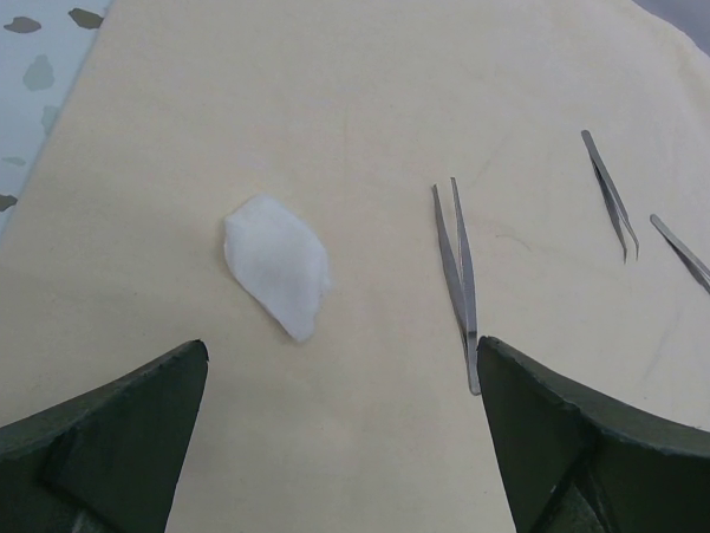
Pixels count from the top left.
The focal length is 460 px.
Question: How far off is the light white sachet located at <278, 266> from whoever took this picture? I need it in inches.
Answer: Roughly 9.6 inches.

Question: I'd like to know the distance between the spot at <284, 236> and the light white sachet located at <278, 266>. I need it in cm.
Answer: 1.7 centimetres or so.

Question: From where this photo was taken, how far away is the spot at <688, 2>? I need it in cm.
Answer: Around 48.2 centimetres.

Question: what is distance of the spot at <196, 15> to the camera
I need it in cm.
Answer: 26.0 centimetres, roughly.

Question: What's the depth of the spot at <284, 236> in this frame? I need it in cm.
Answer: The camera is 24.8 centimetres from the spot at <284, 236>.

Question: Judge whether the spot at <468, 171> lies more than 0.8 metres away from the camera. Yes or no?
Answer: no

